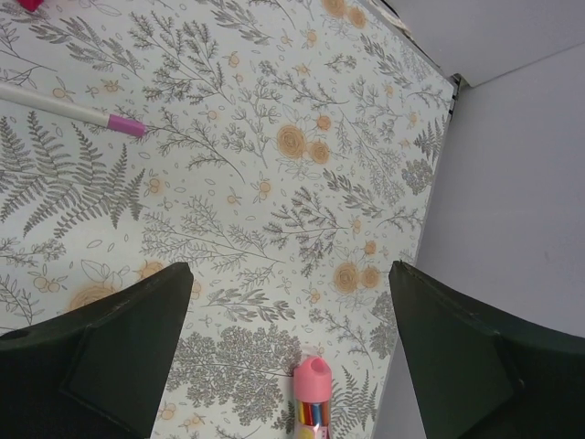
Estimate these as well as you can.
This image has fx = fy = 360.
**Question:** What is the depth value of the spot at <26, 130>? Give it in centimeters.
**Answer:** 28.9 centimeters

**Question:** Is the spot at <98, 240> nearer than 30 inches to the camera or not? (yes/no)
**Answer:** yes

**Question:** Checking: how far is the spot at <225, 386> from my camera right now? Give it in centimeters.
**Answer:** 36.8 centimeters

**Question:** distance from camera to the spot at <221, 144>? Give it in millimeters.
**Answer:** 375 millimeters

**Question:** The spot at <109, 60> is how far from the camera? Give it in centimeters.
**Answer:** 32.3 centimeters

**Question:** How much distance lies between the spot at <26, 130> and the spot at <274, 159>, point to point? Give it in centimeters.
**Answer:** 22.9 centimeters

